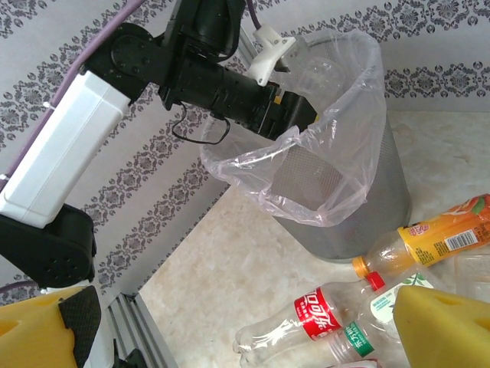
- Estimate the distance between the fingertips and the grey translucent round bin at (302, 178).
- 254 mm
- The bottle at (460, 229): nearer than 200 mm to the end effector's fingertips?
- no
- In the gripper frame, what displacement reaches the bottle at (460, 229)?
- right: 276 mm, then down: 142 mm, then forward: 249 mm
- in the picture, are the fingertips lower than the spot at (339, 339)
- no
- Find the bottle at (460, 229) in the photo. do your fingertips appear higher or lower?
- lower
